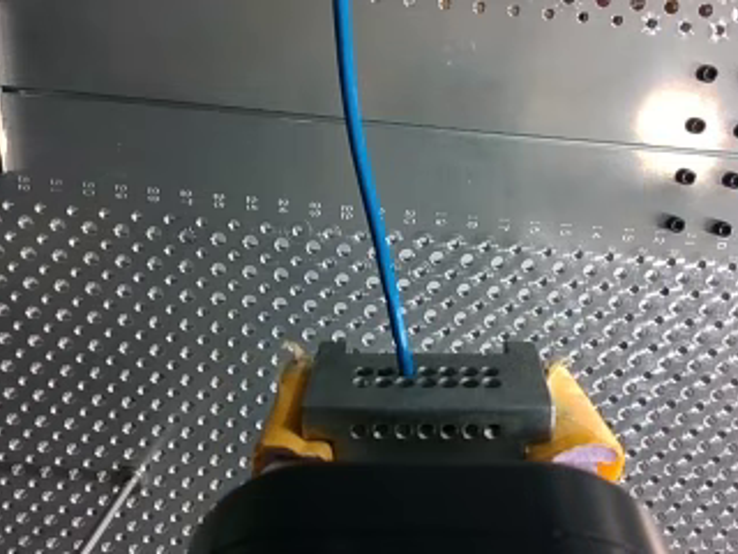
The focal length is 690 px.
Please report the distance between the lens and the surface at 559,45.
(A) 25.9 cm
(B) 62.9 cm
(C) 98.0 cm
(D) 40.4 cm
D
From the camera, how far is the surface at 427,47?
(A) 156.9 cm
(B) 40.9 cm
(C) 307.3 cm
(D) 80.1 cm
B
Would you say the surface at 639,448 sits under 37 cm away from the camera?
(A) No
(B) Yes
A
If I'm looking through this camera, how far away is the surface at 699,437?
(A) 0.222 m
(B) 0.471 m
B
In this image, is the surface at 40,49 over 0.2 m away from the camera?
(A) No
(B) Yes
B
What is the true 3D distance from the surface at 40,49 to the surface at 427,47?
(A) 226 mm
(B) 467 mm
A
